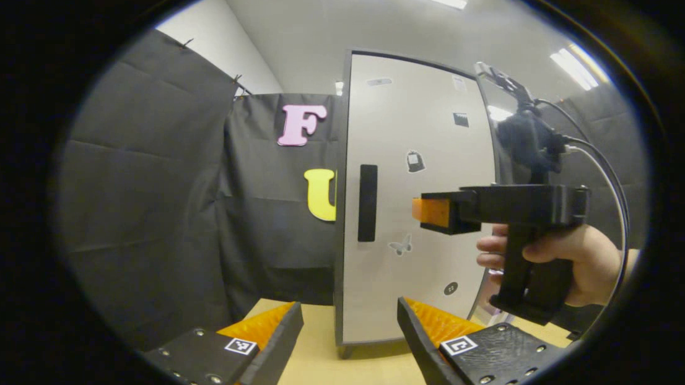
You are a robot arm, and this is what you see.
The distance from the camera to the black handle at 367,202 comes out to 352 mm.
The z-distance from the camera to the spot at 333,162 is 1067 mm.
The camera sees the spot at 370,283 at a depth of 350 mm.
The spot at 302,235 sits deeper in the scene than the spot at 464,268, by 589 mm.
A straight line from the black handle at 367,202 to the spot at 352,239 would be 81 mm long.
